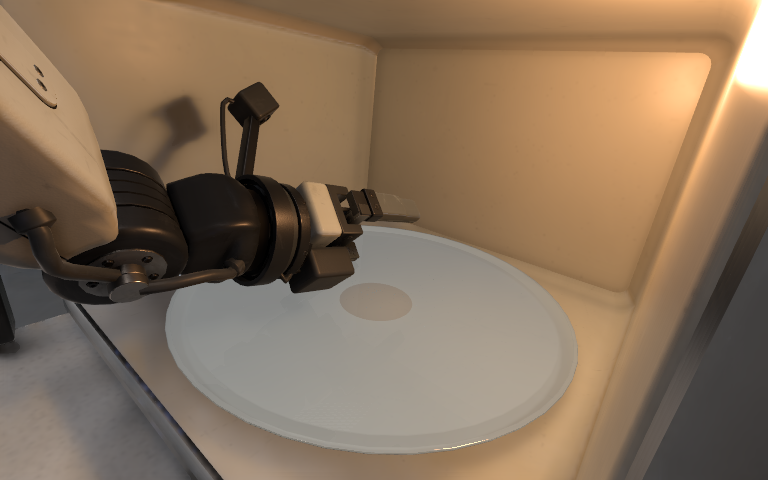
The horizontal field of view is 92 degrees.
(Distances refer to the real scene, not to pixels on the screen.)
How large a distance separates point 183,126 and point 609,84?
0.355 metres

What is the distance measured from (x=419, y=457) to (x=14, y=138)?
0.636 feet

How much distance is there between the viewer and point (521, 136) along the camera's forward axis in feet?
1.191

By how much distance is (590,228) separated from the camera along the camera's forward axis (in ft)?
1.128

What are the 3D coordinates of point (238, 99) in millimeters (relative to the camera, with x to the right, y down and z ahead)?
(-100, -96, 257)

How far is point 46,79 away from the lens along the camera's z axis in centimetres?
12.6

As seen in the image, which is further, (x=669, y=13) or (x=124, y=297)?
(x=669, y=13)

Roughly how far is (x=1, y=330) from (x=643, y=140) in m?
0.498

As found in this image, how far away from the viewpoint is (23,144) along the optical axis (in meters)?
0.104

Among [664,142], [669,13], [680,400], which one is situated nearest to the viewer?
[680,400]

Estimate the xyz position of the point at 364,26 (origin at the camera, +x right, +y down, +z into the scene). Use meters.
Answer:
(-0.019, -0.208, 0.364)

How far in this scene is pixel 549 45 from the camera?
0.326 metres

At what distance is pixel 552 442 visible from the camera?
7.70 inches

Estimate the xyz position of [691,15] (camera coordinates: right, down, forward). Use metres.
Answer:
(0.178, -0.130, 0.217)

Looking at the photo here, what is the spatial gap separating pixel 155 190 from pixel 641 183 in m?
0.350

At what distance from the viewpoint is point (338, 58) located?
16.34 inches

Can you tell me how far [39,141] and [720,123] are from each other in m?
0.196

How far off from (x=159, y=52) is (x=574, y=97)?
0.340 meters

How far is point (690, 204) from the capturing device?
0.104m

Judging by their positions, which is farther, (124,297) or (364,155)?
(364,155)

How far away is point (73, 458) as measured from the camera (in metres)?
0.207

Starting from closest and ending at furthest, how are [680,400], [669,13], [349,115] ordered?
1. [680,400]
2. [669,13]
3. [349,115]
